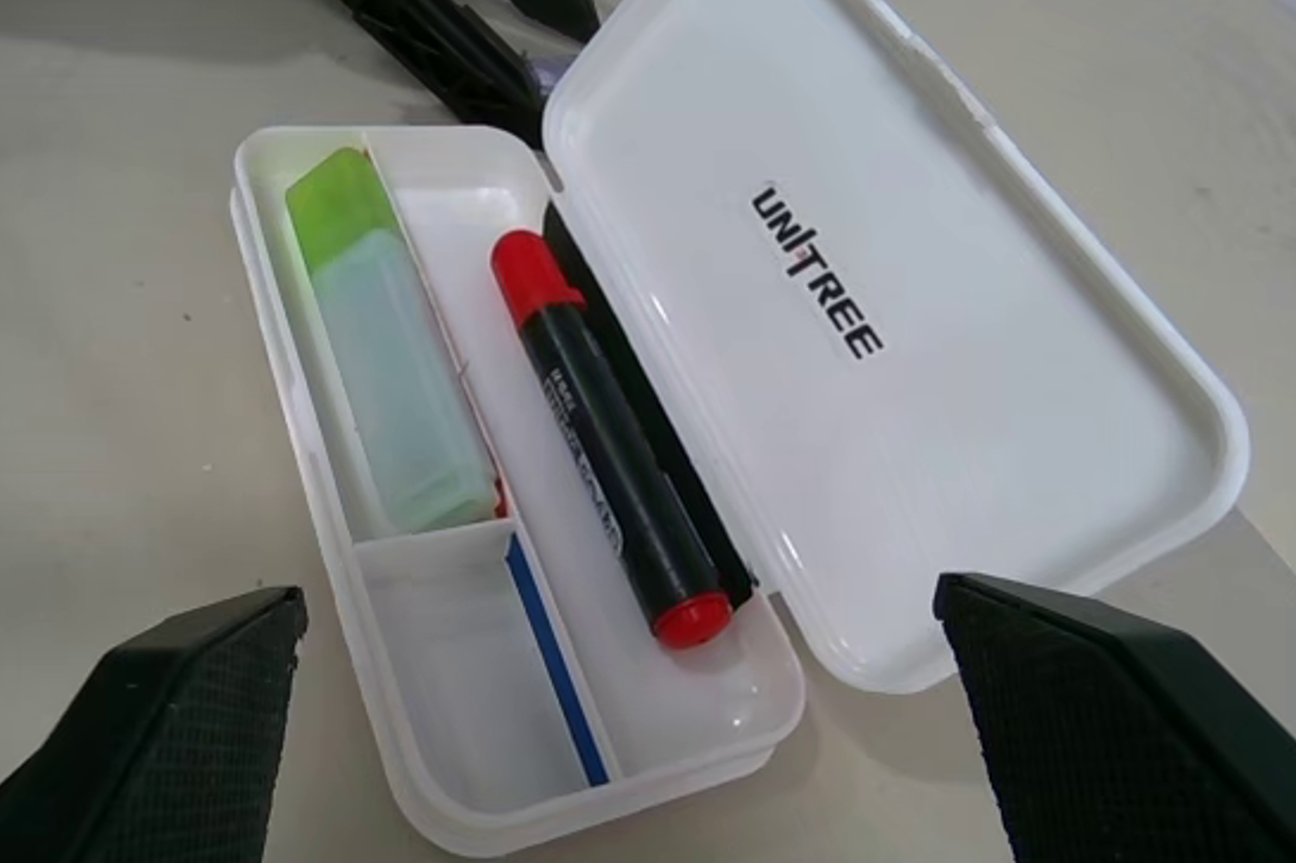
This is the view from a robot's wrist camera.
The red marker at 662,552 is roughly 16 millimeters across.
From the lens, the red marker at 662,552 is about 197 millimeters away.
